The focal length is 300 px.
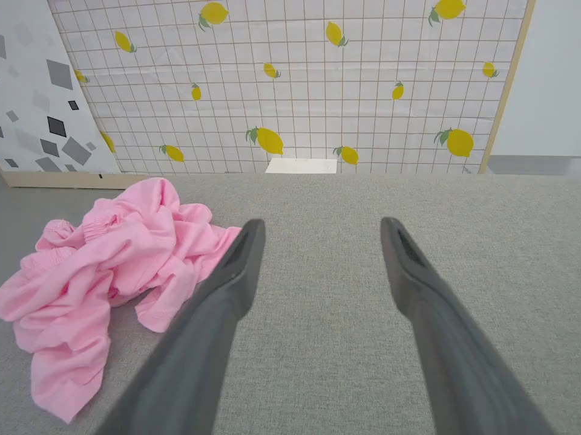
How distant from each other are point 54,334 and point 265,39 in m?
0.78

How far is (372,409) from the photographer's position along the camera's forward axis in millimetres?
188

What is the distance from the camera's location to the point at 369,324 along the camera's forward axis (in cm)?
23.3

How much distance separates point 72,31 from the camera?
0.81m

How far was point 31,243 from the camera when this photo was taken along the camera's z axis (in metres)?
0.94

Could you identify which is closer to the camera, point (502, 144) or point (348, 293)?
point (348, 293)

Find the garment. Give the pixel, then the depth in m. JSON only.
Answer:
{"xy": [106, 278], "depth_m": 0.238}

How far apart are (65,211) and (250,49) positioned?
0.85 m

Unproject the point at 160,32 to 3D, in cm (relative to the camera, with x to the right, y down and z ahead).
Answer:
(-35.0, -49.9, 78.4)

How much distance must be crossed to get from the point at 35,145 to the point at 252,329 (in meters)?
1.27

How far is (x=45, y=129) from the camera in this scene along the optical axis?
40.47 inches

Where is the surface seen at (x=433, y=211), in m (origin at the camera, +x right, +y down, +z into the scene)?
(0.169, -0.007, 0.338)

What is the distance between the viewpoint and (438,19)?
2.197 ft

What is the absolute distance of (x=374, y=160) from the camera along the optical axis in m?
0.92

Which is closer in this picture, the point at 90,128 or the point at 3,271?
the point at 3,271

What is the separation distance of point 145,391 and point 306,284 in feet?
0.73

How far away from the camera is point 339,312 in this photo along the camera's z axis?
24.5 centimetres

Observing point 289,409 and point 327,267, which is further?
point 327,267
